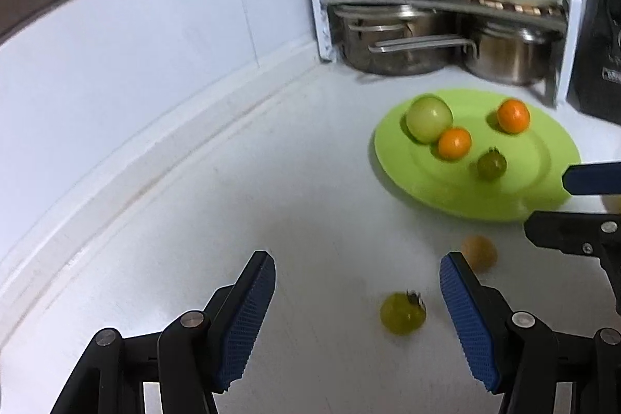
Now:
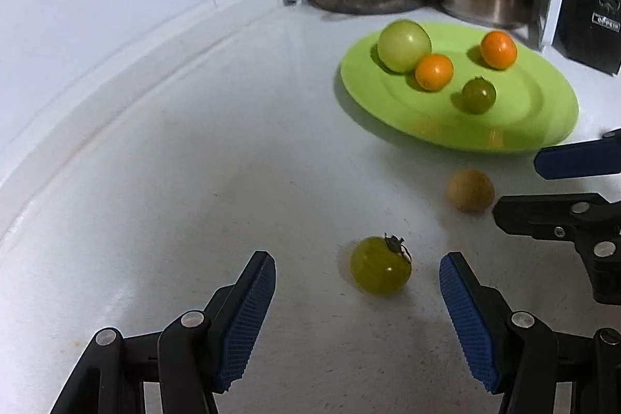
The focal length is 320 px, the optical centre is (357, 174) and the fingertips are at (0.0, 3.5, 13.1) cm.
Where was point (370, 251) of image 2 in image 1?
[395, 303]
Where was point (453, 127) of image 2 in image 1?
[468, 196]
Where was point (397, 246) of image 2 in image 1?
[416, 300]
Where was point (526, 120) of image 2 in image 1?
[534, 184]
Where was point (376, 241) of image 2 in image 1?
[400, 296]
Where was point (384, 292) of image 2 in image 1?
[403, 333]
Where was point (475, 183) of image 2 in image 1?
[483, 248]
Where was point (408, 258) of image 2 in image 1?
[423, 308]
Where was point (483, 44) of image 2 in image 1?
[499, 112]
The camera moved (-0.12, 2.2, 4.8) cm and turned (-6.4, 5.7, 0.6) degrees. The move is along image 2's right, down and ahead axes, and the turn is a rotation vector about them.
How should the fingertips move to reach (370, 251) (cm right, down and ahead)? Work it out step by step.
Same point in image 1: (395, 303)
Lens distortion: too large to triangulate
Depth ≈ 14.6 cm
Right of the camera = (x − centre x) × depth / focal length = (370 − 357) × 14.6 / 320 = 0.6 cm
Down from the camera = (y − centre y) × depth / focal length = (251 − 174) × 14.6 / 320 = 3.5 cm
From the fingertips = (right, down, depth) − fingertips = (0.6, 3.5, 14.6) − (0.0, 3.5, 13.1) = (0.6, 0.0, 1.5) cm
If I closed now, would that point be between the fingertips? maybe
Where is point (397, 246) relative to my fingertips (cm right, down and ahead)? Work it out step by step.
Same point in image 1: (416, 300)
Lens distortion: too large to triangulate
Depth ≈ 14.9 cm
Right of the camera = (x − centre x) × depth / focal length = (397 − 357) × 14.9 / 320 = 1.9 cm
Down from the camera = (y − centre y) × depth / focal length = (246 − 174) × 14.9 / 320 = 3.4 cm
From the fingertips = (right, down, depth) − fingertips = (1.9, 3.4, 14.9) − (0.0, 3.5, 13.1) = (1.9, -0.1, 1.8) cm
If I closed now, would that point be between the fingertips? no
